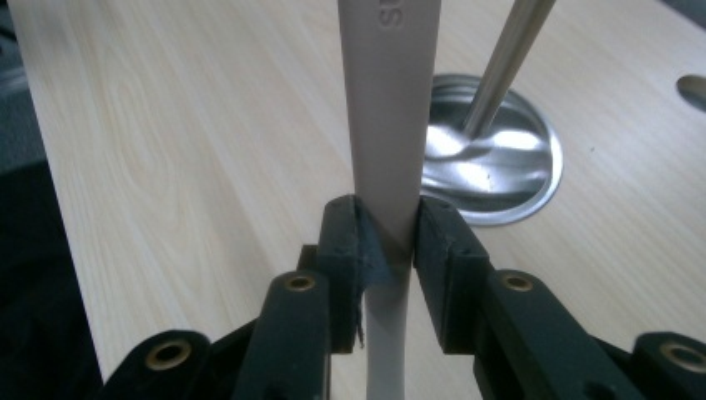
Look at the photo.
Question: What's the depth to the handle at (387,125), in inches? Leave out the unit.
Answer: 3.0

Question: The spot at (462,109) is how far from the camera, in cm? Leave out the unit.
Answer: 29.3

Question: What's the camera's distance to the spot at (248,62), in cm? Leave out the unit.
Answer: 31.9

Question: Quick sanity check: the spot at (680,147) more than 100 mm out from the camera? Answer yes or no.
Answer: yes

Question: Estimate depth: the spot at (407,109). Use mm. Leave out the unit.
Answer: 74

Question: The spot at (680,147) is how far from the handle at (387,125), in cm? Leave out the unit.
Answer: 34.2

